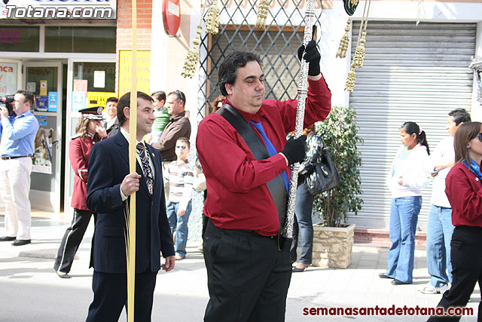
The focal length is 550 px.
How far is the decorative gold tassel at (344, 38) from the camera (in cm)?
393.8
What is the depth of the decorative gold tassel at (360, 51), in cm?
416.0
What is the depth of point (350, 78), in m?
4.168
